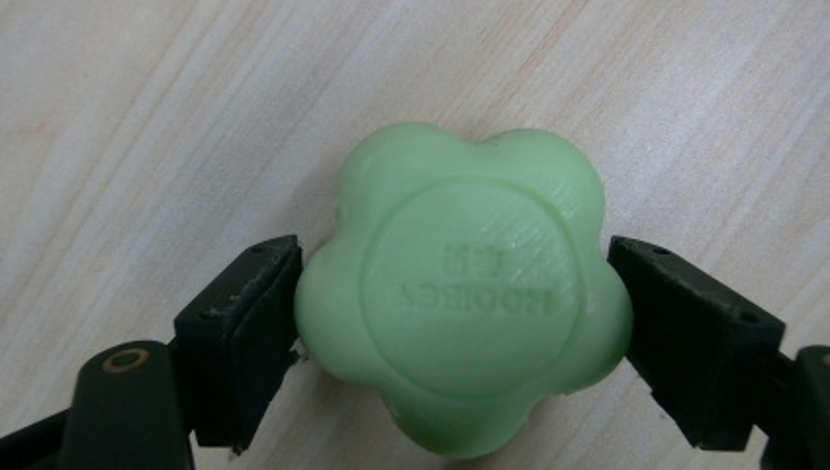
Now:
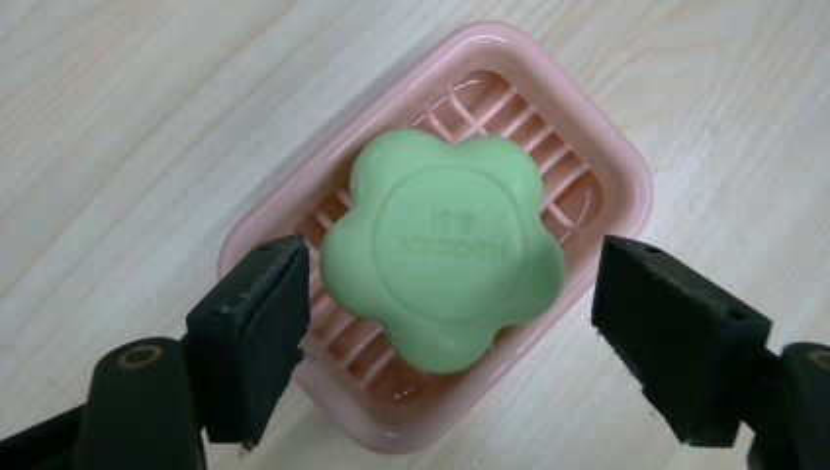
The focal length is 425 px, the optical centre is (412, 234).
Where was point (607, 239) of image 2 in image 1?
on the gripper
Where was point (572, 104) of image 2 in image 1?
out of view
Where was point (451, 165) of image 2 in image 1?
moved
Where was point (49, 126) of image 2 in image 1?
out of view
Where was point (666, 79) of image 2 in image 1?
out of view
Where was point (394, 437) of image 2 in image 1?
out of view
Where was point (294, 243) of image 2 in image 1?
on the gripper
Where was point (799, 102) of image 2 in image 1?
out of view
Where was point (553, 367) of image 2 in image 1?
out of view
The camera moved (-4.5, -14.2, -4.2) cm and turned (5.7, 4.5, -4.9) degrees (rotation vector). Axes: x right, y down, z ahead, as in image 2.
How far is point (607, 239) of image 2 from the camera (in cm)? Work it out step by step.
In image 1: it moves with the camera, so can't triangulate
Depth by eye ~ 9.2 cm
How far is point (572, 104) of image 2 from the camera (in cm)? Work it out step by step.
In image 1: out of view, so can't triangulate
Depth by eye ~ 13.5 cm
